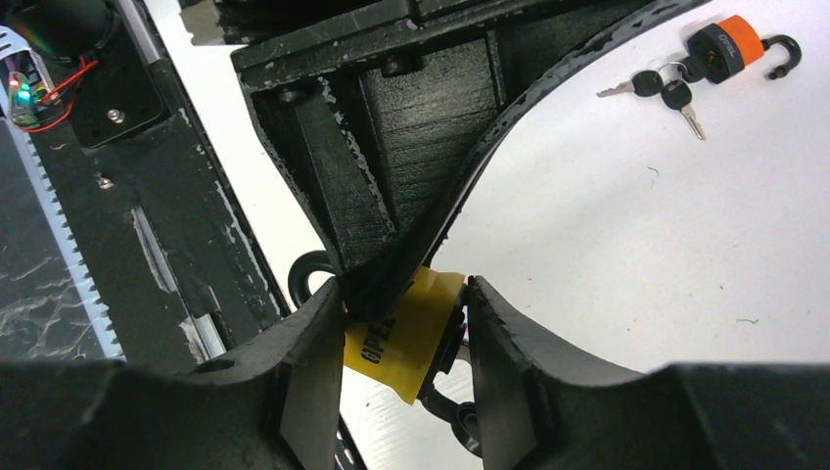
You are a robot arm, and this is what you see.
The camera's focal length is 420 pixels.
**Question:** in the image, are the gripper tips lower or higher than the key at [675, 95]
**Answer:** lower

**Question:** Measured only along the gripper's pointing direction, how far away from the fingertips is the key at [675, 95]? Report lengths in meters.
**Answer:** ~0.230 meters

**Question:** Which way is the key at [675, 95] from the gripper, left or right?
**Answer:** right

